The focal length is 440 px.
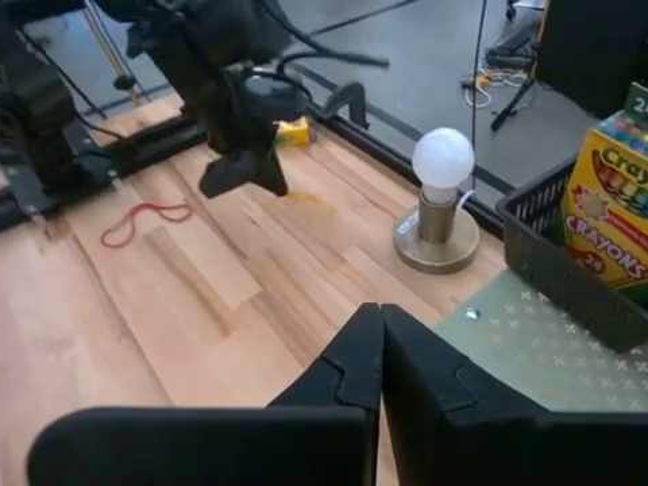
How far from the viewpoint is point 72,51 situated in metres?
2.946

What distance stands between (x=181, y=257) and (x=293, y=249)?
0.135 m

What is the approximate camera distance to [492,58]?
8.413 feet

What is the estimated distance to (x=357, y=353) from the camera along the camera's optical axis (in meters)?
0.075

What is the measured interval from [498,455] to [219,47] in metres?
0.404

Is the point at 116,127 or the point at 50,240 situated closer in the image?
the point at 50,240

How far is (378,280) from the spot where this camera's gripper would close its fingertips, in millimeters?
379

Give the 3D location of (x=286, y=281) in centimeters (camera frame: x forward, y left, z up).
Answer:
(49.3, 4.1, -4.3)

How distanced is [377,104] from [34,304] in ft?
7.019

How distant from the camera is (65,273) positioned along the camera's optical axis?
529 mm

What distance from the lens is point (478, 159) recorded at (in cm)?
196.6

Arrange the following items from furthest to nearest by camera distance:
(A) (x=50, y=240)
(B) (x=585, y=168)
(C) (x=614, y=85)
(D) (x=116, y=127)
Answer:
1. (C) (x=614, y=85)
2. (D) (x=116, y=127)
3. (A) (x=50, y=240)
4. (B) (x=585, y=168)

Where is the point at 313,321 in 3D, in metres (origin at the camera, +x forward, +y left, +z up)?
(0.453, 0.010, -0.082)

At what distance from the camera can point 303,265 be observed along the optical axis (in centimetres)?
50.9

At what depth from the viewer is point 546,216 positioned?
0.938ft

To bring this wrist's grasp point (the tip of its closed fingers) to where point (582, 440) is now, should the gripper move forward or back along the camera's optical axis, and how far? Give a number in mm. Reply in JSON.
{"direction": "back", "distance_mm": 76}

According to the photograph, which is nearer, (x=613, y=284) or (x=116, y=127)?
(x=613, y=284)

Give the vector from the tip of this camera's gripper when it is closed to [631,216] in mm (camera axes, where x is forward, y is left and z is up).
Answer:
(120, -152, 33)

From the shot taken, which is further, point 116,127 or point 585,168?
point 116,127

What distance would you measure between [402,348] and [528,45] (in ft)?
9.934

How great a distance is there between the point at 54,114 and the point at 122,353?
0.309m

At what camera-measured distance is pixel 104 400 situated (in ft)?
1.355

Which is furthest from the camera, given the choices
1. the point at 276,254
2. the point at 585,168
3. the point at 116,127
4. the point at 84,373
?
the point at 116,127

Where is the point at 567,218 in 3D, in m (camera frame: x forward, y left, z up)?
(0.268, -0.154, 0.016)

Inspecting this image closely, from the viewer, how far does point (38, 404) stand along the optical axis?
0.416 m

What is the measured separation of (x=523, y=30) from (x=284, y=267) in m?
2.886

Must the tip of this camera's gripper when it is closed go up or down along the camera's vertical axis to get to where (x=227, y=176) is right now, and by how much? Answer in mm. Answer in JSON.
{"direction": "up", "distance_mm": 84}
